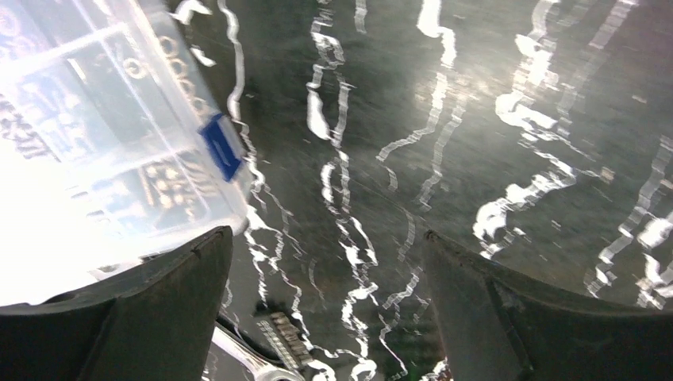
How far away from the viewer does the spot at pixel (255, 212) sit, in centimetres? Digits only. 21.9
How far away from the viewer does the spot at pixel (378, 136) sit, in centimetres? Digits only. 18.7
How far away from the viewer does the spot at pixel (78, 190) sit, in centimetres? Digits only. 21.5
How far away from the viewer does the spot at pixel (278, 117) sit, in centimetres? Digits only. 18.3
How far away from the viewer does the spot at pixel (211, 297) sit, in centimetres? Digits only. 12.6
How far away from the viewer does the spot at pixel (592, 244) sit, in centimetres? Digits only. 22.4
